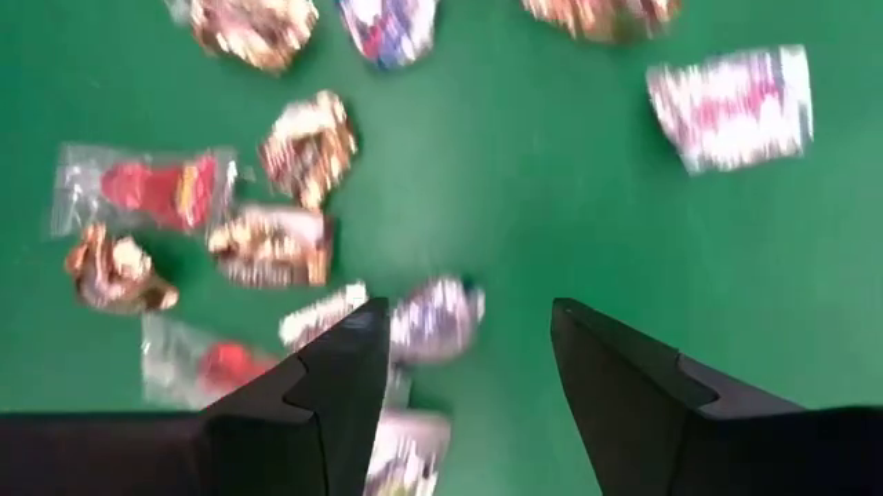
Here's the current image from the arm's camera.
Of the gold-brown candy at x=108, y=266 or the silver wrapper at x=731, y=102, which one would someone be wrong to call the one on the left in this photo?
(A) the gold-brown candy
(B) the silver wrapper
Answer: B
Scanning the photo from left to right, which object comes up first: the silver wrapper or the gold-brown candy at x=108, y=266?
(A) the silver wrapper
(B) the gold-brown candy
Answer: B
